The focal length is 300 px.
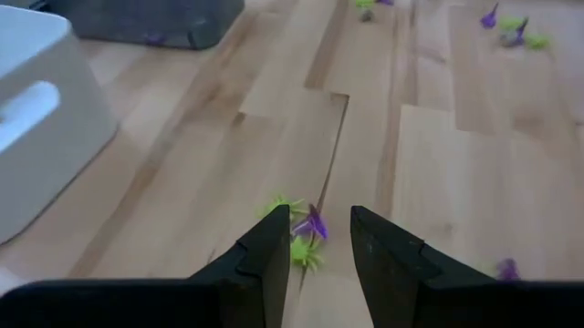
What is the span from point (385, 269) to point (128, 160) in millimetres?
207

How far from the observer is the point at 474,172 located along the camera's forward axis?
205mm

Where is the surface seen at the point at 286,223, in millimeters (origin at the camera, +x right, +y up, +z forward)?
(-3, -17, 88)

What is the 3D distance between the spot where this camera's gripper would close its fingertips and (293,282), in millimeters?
71

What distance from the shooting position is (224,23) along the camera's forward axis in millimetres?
315

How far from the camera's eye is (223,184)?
0.668 ft

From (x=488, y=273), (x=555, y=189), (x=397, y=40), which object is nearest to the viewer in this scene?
(x=488, y=273)

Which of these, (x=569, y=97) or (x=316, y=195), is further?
(x=569, y=97)

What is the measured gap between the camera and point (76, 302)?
0.115ft

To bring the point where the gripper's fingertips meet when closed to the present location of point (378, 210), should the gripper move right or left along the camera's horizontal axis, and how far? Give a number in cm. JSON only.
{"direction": "right", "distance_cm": 4.3}

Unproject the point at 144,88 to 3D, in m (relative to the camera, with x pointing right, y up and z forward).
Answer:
(-0.137, 0.071, 0.269)

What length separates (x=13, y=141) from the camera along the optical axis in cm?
16.1

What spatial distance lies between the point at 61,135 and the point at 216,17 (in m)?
0.18

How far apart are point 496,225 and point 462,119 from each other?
9.3 centimetres

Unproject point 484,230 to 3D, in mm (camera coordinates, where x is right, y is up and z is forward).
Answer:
(116, -39, 179)

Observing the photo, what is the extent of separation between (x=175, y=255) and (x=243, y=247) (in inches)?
4.79

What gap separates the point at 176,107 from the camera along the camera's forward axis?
0.825ft

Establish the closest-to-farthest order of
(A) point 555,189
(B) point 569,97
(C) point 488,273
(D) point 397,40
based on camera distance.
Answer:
(C) point 488,273 < (A) point 555,189 < (B) point 569,97 < (D) point 397,40

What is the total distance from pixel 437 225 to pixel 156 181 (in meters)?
0.19

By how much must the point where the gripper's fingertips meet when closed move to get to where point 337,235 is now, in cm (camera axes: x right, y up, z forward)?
(1.6, -2.3, 7.0)

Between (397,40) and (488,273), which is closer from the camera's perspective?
(488,273)

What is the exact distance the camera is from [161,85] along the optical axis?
0.27 metres

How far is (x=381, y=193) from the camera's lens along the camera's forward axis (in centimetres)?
19.6

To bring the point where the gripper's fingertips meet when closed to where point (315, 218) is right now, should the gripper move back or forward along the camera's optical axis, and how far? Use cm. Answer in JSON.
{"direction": "forward", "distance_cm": 7.7}

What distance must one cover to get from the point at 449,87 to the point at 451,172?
9.7cm

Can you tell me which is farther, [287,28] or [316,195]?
[287,28]

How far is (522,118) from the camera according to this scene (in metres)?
0.23
